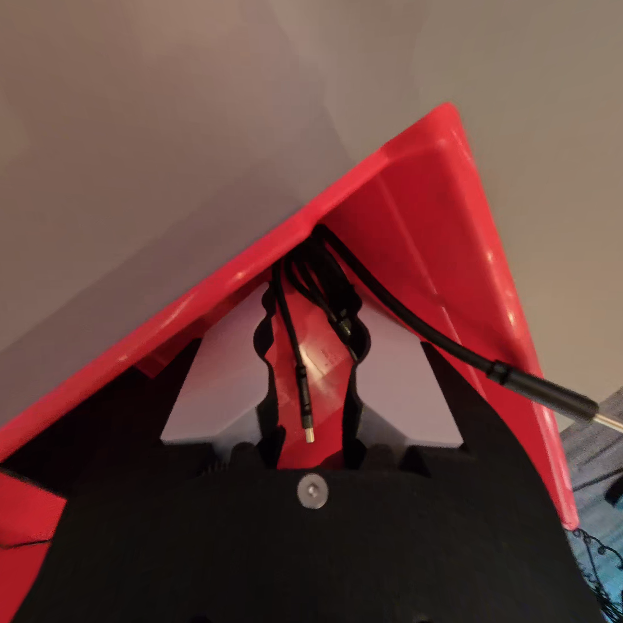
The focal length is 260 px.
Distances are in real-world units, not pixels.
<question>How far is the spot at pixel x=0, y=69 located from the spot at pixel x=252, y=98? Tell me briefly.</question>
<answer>About 9 centimeters, straight-line.</answer>
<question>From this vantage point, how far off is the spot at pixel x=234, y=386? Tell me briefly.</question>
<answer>Roughly 8 centimeters.</answer>
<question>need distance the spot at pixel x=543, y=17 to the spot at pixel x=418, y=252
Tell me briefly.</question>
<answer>Somewhere around 17 centimeters.</answer>
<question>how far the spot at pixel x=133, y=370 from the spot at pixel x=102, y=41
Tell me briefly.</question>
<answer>approx 14 centimeters</answer>
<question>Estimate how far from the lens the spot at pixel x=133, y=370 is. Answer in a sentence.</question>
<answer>It's 14 centimeters away.</answer>
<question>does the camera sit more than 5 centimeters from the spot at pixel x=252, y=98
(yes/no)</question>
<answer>Yes</answer>
